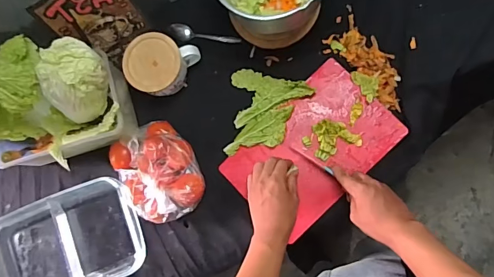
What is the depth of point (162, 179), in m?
0.651
